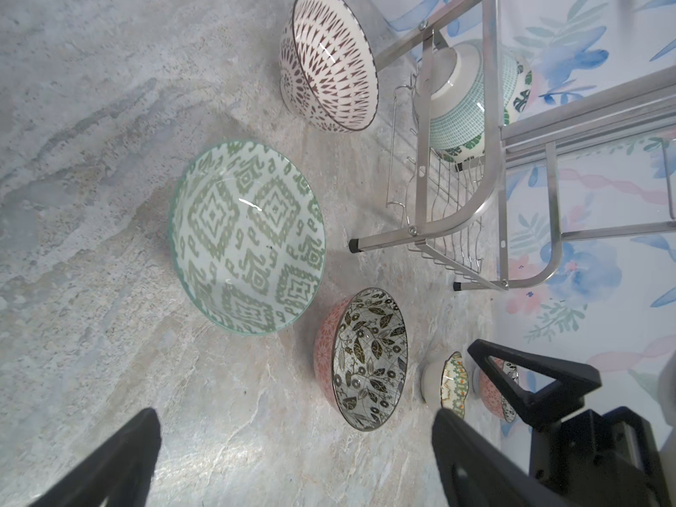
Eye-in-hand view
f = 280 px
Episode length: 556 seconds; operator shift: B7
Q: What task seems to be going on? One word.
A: Tidying
Q: Which side of the fingers is the green-patterned bowl at column 247, row 237 on, and how far over? Tell me briefly.
A: 4.1 centimetres left, approximately.
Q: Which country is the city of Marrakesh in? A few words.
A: Morocco
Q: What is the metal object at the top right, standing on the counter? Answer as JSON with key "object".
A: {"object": "dish rack"}
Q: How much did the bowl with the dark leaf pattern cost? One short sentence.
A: I can't tell its price from the photo.
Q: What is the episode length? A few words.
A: 556 seconds
Q: What is the projected distance from the fingertips to the green-patterned bowl at column 247, row 237 along the approach direction? Tell me briefly.
A: 15.8 centimetres more.
